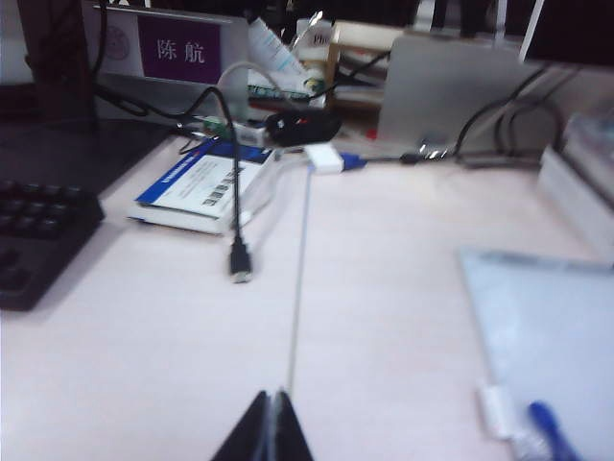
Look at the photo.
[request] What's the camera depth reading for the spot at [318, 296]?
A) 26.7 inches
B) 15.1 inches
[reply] B
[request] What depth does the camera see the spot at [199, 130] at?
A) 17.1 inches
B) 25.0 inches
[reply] B
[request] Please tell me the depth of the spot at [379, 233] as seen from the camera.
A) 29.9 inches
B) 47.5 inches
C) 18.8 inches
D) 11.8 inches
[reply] C
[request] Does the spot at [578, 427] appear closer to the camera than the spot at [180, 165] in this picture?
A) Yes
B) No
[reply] A
